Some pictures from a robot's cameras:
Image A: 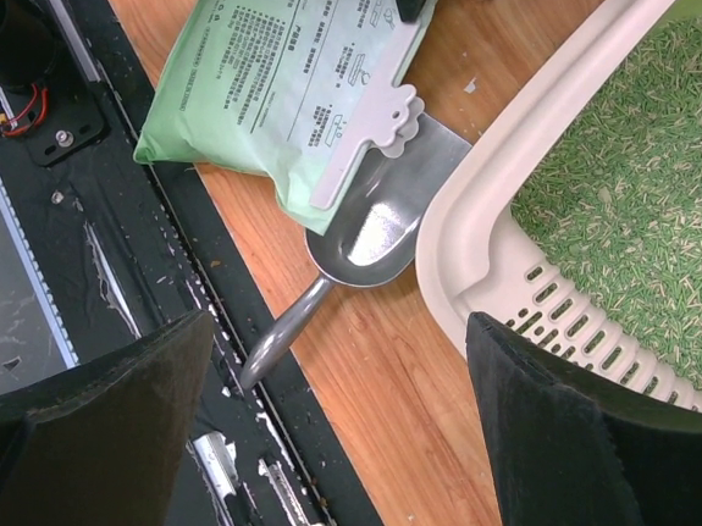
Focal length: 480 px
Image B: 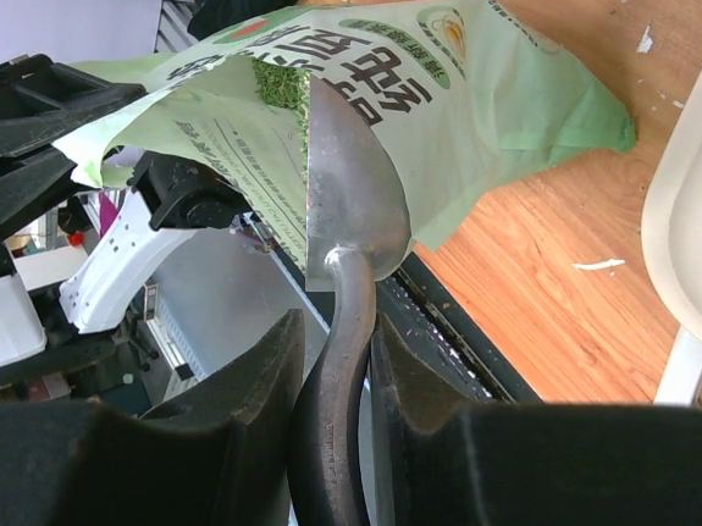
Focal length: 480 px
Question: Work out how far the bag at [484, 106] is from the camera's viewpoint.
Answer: about 0.199 m

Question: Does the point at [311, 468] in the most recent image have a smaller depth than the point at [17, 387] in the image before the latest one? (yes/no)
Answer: yes

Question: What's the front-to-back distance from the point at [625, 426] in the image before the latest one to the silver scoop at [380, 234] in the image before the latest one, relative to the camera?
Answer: about 0.300 m

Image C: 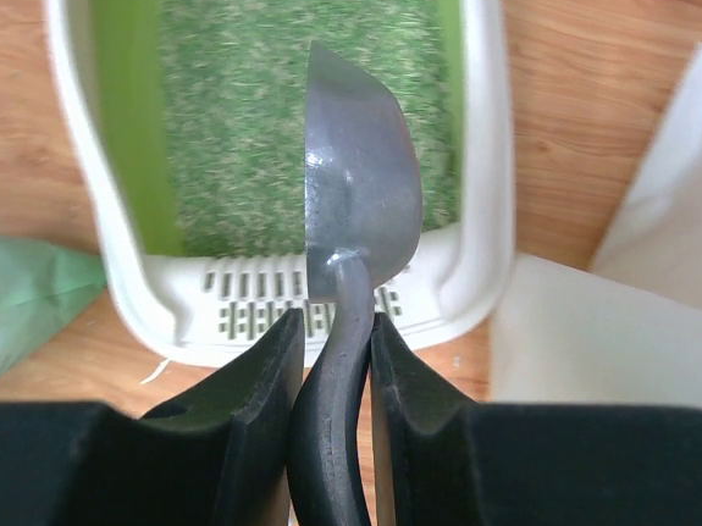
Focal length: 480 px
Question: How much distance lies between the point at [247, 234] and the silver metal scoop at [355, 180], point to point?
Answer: about 0.271 m

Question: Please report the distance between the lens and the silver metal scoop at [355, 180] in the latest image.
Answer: about 0.142 m

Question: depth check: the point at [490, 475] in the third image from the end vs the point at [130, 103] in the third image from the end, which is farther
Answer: the point at [130, 103] in the third image from the end

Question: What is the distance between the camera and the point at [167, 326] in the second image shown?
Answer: about 0.895 m

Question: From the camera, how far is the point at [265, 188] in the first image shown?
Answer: about 0.386 m

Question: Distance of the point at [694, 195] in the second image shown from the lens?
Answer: about 0.190 m

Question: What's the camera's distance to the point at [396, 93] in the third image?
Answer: about 0.383 m

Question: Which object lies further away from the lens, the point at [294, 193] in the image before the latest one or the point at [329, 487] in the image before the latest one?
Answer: the point at [294, 193] in the image before the latest one

